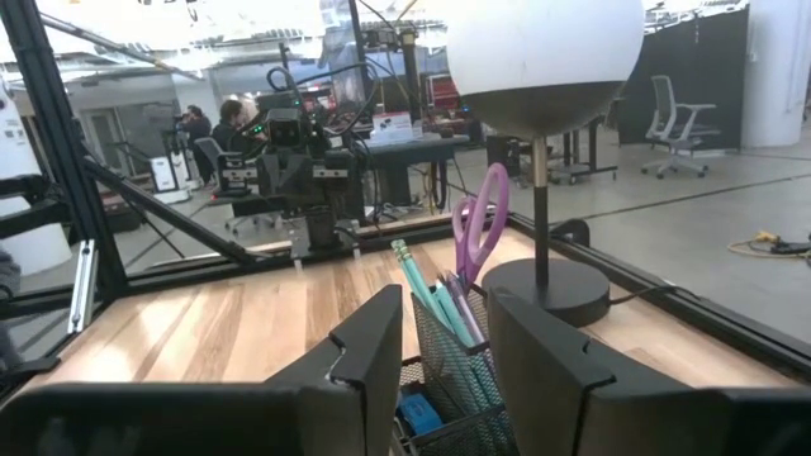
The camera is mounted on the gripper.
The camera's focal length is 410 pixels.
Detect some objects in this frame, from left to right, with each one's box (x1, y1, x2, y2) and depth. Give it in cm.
- blue eraser: [399, 394, 442, 434], 31.7 cm
- black mesh desk organizer: [400, 286, 517, 456], 29.5 cm
- table lamp: [447, 0, 645, 327], 36.8 cm
- gray office chair: [641, 75, 721, 179], 455.6 cm

